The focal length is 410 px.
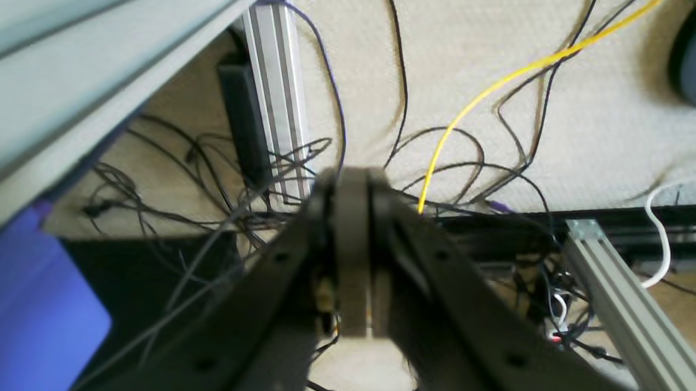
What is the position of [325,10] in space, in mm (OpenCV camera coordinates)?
(-30, -253, 572)

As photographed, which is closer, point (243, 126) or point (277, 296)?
point (277, 296)

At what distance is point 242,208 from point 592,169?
64.0cm

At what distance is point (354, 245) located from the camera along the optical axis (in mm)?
95

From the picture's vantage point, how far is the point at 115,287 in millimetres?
771

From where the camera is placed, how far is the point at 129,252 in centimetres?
83.7

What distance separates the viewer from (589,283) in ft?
2.22

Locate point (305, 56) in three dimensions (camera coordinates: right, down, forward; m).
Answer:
(-0.061, -0.203, 0.609)

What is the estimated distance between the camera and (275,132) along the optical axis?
0.66 metres

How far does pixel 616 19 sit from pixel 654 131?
0.720 feet

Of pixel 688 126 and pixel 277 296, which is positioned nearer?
pixel 277 296

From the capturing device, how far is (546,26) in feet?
1.88

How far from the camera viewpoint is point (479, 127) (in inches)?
26.27

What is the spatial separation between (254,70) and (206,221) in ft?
1.12

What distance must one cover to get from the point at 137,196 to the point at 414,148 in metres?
0.52

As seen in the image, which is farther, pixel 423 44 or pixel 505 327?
pixel 423 44

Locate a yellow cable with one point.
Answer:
[517,69]

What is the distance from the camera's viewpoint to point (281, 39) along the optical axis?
582 millimetres
